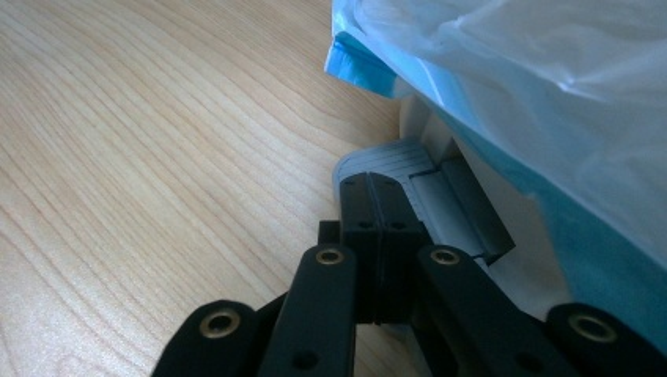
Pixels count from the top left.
1. Point to the grey pedal, then give the depth in m.
[456, 197], 0.098 meters
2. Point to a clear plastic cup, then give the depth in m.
This photo doesn't show any clear plastic cup.
